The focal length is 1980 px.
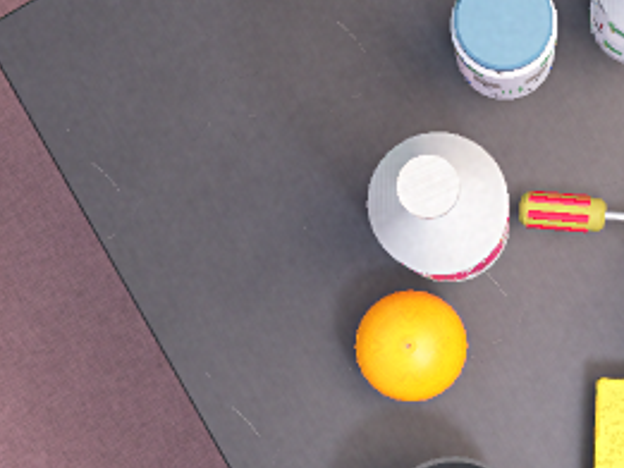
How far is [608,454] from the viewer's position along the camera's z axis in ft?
3.928

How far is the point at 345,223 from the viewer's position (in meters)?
1.259

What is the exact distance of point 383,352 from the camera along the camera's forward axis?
119.1 centimetres

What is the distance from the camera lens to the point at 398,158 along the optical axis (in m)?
1.052

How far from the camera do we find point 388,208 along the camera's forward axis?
1040 millimetres

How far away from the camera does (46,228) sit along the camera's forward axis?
215.2 cm
